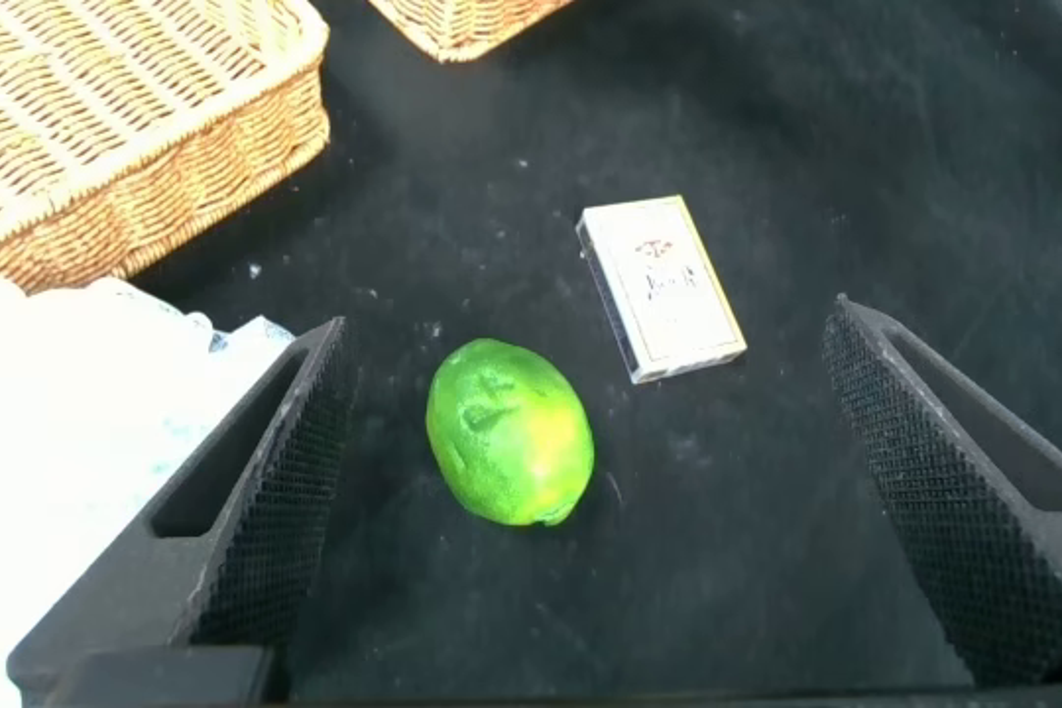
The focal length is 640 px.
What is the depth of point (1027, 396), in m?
0.389
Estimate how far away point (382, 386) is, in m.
0.297
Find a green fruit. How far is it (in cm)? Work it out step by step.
Location: (506, 435)
Opposite edges: (510, 345), (510, 526)
Size in the image = 526 − 345 = 181 px
True size ≈ 7.3 cm
Depth = focal length × true size / size in the image = 640 × 7.3 / 181 = 25.8 cm
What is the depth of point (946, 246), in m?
0.423
